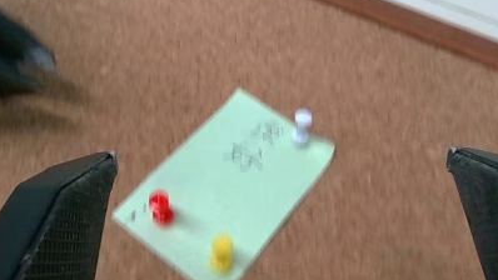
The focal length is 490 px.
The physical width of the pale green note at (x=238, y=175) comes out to 5.0cm.
